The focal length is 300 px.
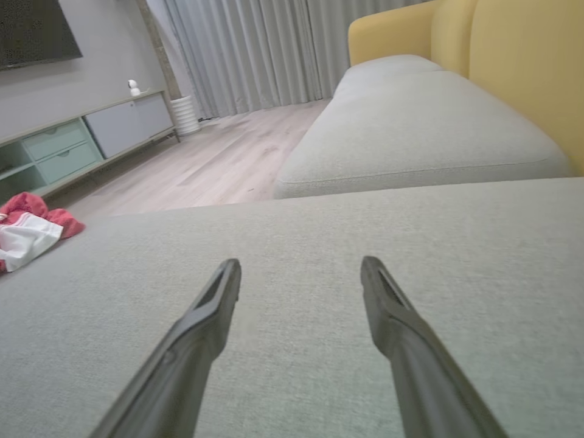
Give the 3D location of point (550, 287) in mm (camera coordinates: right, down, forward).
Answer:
(183, 48, 201)

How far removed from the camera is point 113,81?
275.9 cm

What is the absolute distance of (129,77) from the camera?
115.74 inches

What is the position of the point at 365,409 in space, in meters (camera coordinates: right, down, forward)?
(0.042, 0.107, 0.159)

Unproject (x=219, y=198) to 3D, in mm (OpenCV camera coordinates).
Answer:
(-368, -105, 1537)

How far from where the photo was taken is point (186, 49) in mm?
3690

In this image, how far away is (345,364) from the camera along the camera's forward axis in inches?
7.22

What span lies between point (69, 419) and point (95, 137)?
2.434 m

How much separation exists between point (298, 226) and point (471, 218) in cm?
17.9

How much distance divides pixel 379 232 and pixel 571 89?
0.557 metres

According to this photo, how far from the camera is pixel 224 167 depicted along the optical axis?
198.6 centimetres

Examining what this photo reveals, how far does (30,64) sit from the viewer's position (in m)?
2.033

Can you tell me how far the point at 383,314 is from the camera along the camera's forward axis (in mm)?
80

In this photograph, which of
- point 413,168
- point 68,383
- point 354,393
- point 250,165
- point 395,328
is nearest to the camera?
point 395,328

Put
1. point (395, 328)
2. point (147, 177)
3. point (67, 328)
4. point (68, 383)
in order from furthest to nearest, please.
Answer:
1. point (147, 177)
2. point (67, 328)
3. point (68, 383)
4. point (395, 328)

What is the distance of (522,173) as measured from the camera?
0.487m

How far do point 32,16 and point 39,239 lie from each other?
8.294 ft

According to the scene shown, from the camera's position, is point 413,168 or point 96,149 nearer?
point 413,168

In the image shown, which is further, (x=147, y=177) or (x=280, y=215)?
(x=147, y=177)

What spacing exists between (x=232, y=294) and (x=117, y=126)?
270.8cm

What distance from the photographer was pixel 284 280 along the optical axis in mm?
263

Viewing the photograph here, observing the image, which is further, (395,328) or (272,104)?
(272,104)

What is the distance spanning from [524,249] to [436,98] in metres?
0.703
